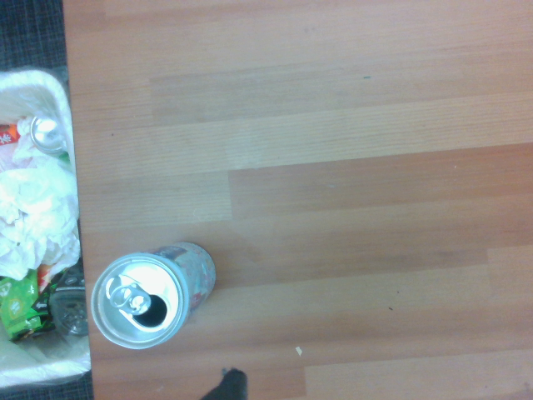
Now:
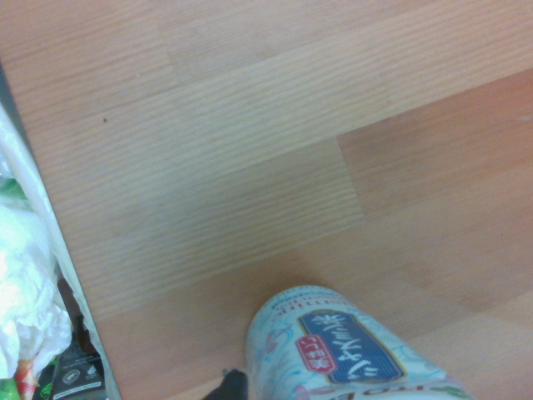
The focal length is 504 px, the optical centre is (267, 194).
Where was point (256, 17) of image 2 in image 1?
[201, 100]
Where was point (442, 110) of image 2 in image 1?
[287, 170]
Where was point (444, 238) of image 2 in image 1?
[271, 238]
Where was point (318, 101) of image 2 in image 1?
[222, 150]
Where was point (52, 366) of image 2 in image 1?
[62, 274]
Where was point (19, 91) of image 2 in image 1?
[75, 110]
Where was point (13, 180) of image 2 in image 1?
[67, 153]
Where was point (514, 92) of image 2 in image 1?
[329, 170]
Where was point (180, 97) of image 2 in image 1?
[152, 132]
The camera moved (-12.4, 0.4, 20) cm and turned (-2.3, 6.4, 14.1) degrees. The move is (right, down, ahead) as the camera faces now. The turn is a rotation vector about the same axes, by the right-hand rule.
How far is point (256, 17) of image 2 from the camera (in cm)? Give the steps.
Match in image 1: (201, 100)
Lens distortion: small
Corrected for the turn = (201, 100) rotated by (2.3, -6.4, -14.1) degrees = (118, 103)
Disparity in x = 118 − 256 = -138 px
Pixels from centre = 118 − 267 = -149 px
Depth = (focal length × move right − pixels from centre × move ahead) / disparity = (504 × (-12.4) − (-149) × 20) / (-138) = (-6249.6 − (-2980)) / (-138) = -3269.6 / (-138) = 23.7 cm
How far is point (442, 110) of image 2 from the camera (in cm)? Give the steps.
Match in image 1: (287, 170)
Lens distortion: small
Corrected for the turn = (287, 170) rotated by (2.3, -6.4, -14.1) degrees = (222, 153)
Disparity in x = 222 − 442 = -220 px
Pixels from centre = 222 − 267 = -45 px
Depth = (focal length × move right − pixels from centre × move ahead) / disparity = (504 × (-12.4) − (-45) × 20) / (-220) = (-6249.6 − (-900)) / (-220) = -5349.6 / (-220) = 24.3 cm
